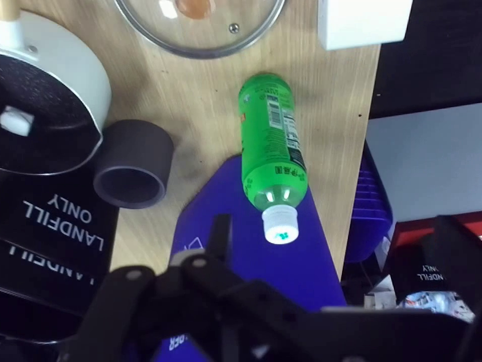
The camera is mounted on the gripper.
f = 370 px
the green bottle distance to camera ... 13.4 inches
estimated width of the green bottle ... 2.3 inches
